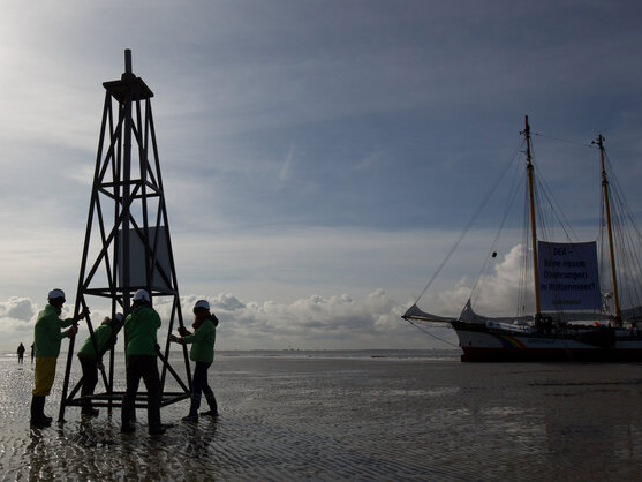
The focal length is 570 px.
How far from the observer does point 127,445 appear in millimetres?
7637

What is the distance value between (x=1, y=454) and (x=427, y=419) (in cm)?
707

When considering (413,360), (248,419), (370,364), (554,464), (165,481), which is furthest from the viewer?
(413,360)

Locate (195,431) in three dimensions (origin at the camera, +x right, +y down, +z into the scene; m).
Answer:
(-1.98, 3.00, 8.85)

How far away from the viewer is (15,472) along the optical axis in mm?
6108

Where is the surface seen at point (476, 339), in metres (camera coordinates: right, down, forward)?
(12.23, 7.80, 45.84)

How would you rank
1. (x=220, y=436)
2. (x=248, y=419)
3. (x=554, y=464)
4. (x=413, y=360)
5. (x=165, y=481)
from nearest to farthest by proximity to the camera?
1. (x=165, y=481)
2. (x=554, y=464)
3. (x=220, y=436)
4. (x=248, y=419)
5. (x=413, y=360)

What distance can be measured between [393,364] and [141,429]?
1319 inches

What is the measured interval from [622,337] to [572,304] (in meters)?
5.26

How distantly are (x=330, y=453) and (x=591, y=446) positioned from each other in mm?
3528

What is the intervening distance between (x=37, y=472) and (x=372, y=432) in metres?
4.90

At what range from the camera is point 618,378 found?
75.0 ft

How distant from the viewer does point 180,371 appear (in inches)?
1268

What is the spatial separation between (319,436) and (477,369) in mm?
24663

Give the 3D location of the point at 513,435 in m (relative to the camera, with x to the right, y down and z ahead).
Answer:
(2.89, 2.94, 8.80)

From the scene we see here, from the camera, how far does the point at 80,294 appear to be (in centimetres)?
991

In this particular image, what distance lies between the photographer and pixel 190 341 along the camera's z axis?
9698 millimetres

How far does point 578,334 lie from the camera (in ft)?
154

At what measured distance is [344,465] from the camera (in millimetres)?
6647

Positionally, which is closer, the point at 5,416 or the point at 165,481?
the point at 165,481

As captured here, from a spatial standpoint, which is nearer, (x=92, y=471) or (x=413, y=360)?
(x=92, y=471)

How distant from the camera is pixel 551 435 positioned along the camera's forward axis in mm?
8800
